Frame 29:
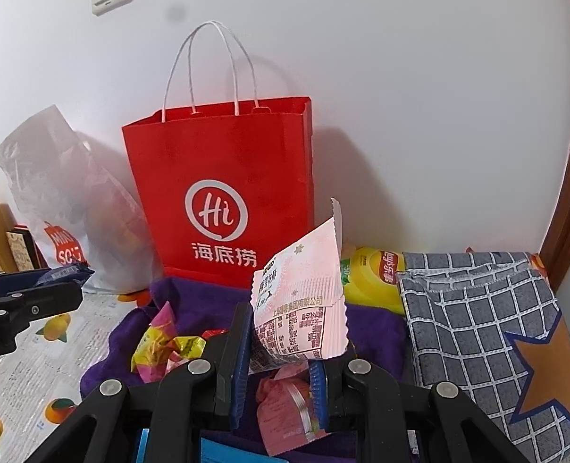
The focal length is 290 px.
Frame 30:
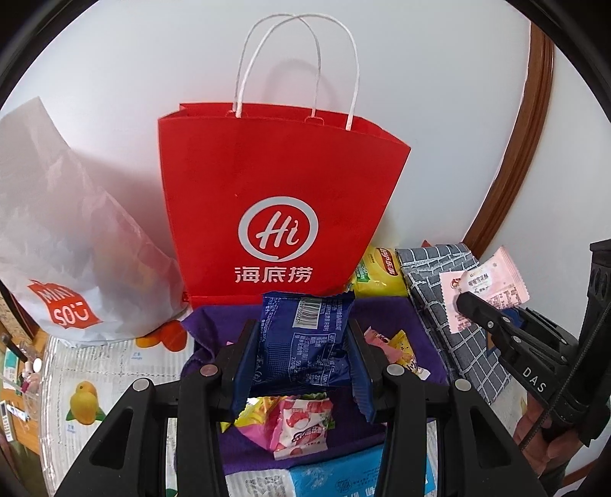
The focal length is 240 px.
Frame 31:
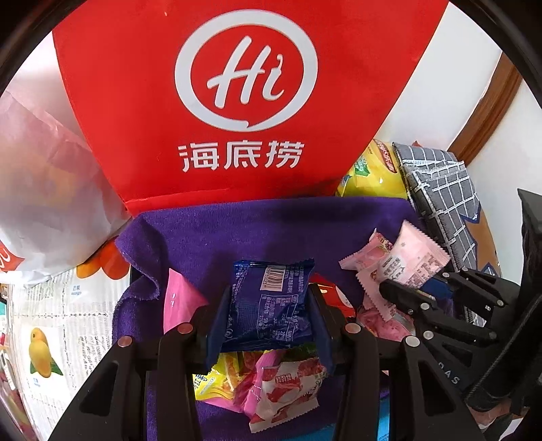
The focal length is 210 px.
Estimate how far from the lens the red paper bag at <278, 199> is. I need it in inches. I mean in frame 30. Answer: 8.4 inches
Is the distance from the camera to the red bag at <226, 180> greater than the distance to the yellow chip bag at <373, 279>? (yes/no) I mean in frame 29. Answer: no
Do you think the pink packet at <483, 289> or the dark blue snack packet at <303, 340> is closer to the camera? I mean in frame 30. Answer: the dark blue snack packet
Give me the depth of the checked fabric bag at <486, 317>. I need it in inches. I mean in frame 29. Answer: 12.4 inches
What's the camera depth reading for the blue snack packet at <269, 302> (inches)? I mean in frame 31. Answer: 4.1 inches
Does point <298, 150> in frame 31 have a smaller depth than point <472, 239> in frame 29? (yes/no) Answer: yes
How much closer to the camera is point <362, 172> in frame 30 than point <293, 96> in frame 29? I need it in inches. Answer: 6.6 inches
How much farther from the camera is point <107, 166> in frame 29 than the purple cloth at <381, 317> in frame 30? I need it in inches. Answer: 4.6 inches
